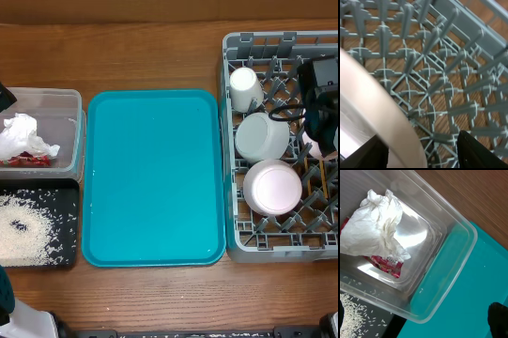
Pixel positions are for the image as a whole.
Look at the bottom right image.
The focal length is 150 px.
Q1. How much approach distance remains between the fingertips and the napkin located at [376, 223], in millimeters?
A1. Roughly 185 mm.

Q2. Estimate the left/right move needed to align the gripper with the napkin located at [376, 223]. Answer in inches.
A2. 2.7 in to the left.

